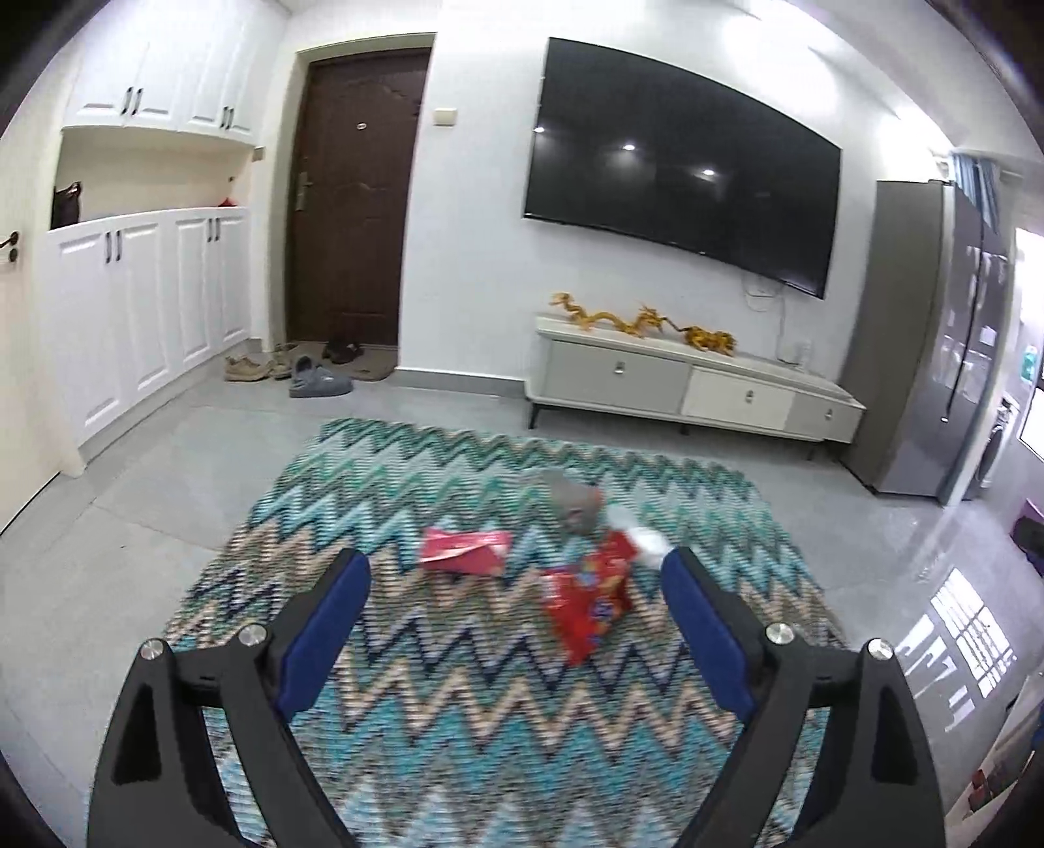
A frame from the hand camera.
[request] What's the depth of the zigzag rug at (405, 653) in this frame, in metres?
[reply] approximately 0.242 m
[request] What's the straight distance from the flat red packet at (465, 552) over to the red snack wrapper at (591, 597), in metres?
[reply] approximately 0.105 m
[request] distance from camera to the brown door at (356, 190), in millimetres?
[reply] approximately 1897 mm
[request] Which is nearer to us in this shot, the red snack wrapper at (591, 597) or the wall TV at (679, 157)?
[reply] the red snack wrapper
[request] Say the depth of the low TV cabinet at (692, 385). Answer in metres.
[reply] approximately 1.546 m
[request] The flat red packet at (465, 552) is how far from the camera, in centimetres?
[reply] approximately 30.2 cm
